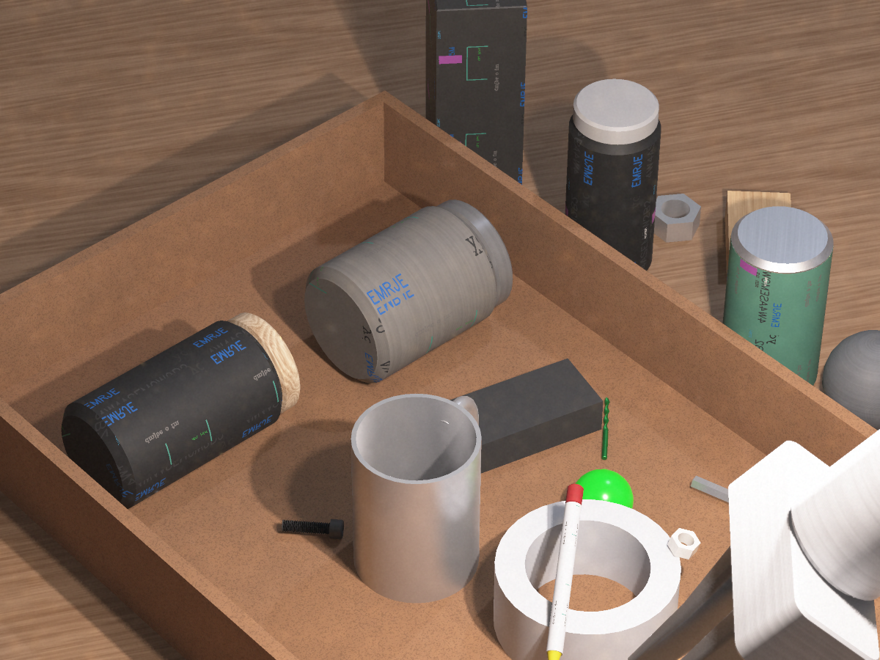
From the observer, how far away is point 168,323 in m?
1.982

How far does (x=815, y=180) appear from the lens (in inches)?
82.93

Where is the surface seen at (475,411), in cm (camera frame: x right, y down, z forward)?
(2.2, 5.1, 181.3)

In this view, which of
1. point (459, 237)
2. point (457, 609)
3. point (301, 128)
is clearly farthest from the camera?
point (301, 128)

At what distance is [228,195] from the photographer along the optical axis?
1.985 metres

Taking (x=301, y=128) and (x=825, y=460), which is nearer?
(x=825, y=460)

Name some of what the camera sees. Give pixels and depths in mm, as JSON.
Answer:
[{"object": "bolt", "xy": [315, 527], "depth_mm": 1826}, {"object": "nut", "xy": [686, 540], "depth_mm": 1760}]

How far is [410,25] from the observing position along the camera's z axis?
2.247 meters

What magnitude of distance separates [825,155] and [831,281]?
0.466 feet

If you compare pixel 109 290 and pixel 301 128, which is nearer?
pixel 109 290

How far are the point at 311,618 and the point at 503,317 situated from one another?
305 millimetres

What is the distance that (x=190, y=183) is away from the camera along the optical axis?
2100mm

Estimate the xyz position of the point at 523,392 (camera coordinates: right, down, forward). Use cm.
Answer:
(5.4, 4.1, 189.4)

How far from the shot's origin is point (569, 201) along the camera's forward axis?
198.5 centimetres

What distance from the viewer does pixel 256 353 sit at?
1.854 metres

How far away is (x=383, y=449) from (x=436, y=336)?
0.143 meters

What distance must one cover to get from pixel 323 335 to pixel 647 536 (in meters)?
0.292

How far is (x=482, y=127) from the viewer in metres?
2.041
